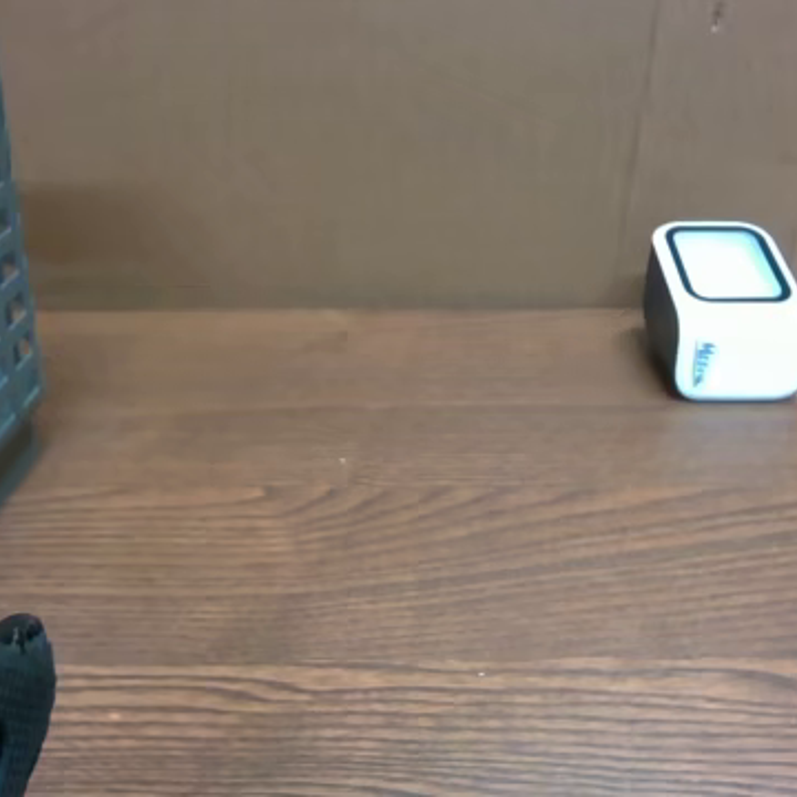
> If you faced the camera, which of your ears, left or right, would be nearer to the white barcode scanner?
left
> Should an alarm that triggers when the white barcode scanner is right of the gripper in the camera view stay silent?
no
